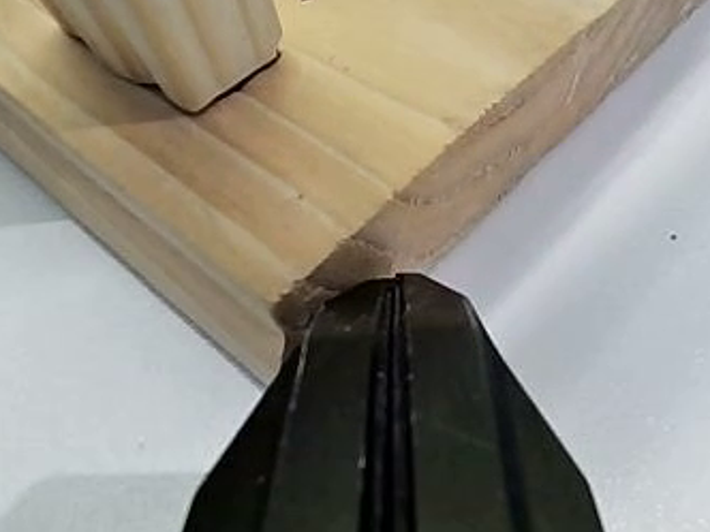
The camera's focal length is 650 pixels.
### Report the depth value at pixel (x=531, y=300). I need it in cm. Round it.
11 cm

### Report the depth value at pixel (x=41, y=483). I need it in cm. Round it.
10 cm

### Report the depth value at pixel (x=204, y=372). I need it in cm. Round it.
11 cm

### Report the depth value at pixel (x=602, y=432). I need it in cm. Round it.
10 cm

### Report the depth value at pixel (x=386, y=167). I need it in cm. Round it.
9 cm

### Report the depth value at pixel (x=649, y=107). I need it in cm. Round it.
13 cm

